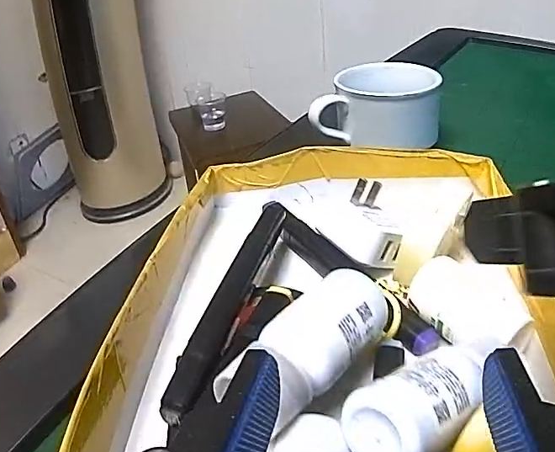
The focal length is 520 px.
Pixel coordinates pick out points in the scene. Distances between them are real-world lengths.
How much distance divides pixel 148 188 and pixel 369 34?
0.94 m

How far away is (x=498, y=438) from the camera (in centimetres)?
9.7

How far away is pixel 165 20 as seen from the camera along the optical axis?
5.790ft

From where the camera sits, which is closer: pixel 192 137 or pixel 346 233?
pixel 346 233

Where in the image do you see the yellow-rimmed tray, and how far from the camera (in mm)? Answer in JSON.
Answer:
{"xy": [126, 338], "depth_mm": 209}

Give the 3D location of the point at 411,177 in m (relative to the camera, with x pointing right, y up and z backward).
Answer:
(0.078, 0.029, -0.295)

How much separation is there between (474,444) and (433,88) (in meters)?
0.27

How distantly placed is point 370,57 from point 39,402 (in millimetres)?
1416

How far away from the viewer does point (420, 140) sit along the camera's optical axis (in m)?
0.37

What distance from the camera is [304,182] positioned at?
0.31 meters

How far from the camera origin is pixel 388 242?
0.25 m

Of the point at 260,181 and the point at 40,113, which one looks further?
the point at 40,113

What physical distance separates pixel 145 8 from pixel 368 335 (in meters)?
1.87

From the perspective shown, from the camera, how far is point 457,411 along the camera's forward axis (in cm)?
15.3

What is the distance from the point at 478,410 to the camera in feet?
0.51

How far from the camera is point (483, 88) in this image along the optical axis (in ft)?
1.69

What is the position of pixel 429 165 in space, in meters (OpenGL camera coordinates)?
(0.088, 0.036, -0.291)

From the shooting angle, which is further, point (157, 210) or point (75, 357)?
point (157, 210)
